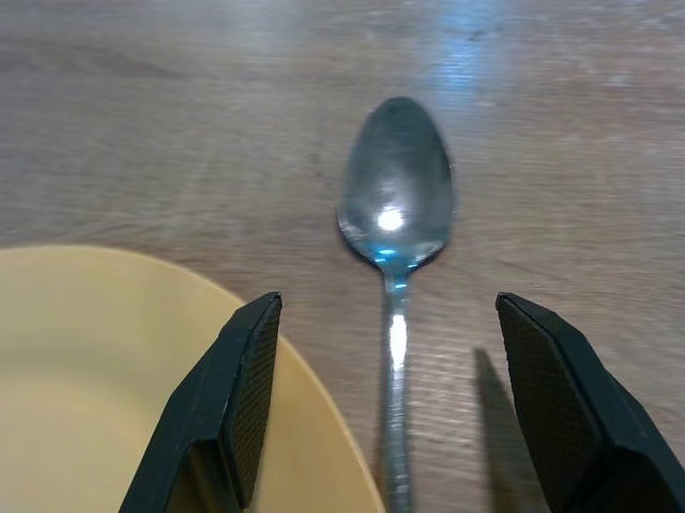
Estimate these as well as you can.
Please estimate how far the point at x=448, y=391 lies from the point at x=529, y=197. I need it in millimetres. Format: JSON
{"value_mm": 68}
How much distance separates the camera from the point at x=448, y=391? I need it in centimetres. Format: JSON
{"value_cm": 10.3}
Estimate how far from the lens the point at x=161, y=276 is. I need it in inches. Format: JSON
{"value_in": 4.3}
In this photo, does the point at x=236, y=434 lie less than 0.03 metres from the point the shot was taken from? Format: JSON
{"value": false}
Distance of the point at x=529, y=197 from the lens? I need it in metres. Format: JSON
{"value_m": 0.134}
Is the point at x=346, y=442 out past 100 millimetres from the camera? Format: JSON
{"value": false}
